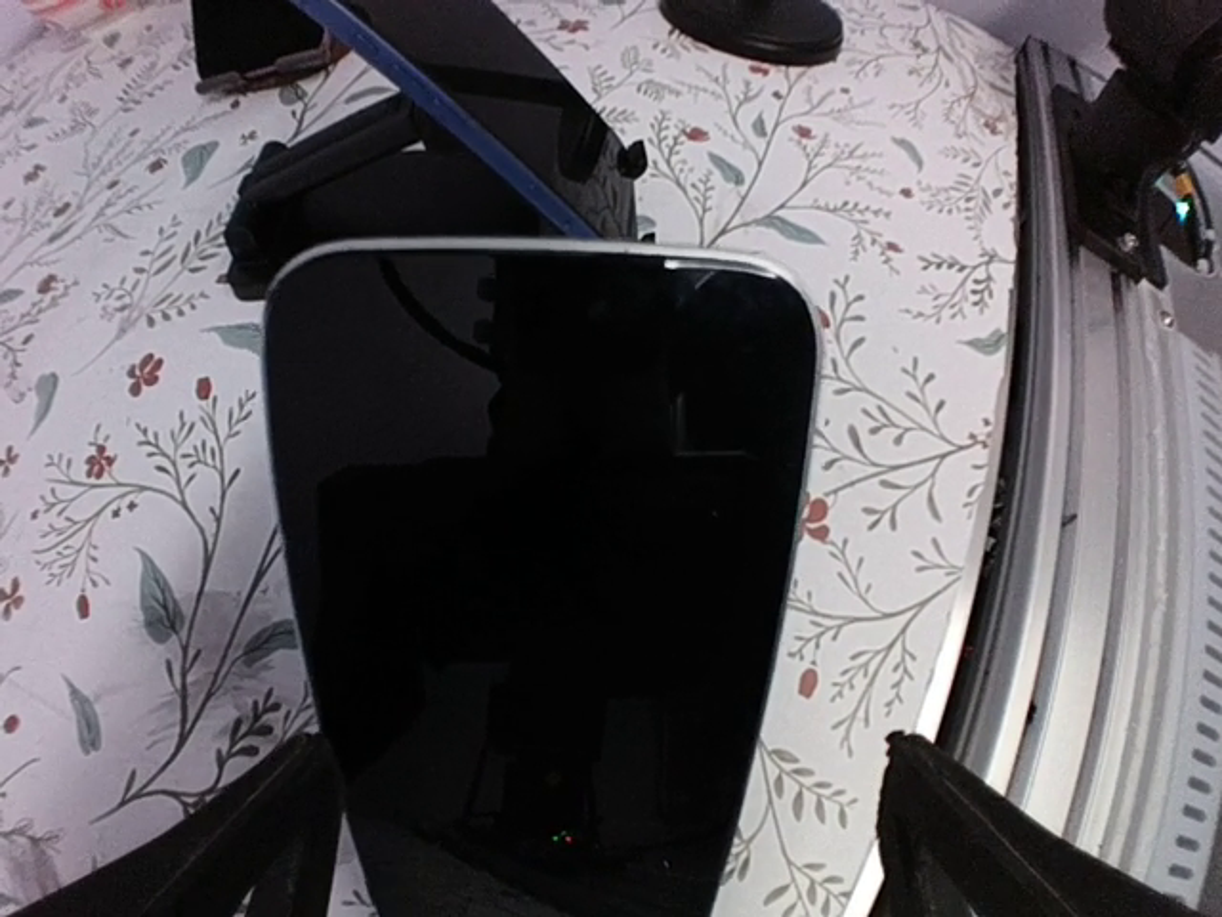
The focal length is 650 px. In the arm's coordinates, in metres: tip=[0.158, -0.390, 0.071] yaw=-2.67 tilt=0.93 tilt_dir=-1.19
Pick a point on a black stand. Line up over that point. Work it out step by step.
Black stand: at (795, 33)
Going straight down, the gripper lands at: (607, 778)
Error right in the picture ≈ 0.113 m
Error up in the picture ≈ 0.351 m
Picture right, in the arm's axes = (cos(yaw), sin(yaw)) = (cos(-2.67), sin(-2.67)) = (-0.891, -0.454)
Picture up, in the arm's axes = (-sin(yaw), cos(yaw)) = (0.454, -0.891)
Move = error right × picture right + error up × picture up = 0.113 × (-0.891, -0.454) + 0.351 × (0.454, -0.891) = (0.059, -0.364) m
New position = tip + move = (0.158, -0.390) + (0.059, -0.364) = (0.217, -0.754) m
Distance to move = √(0.059² + (-0.364)²) = 0.369 m
Lined up to begin with (within 0.02 m)? 0.369 ≥ 0.02, so no
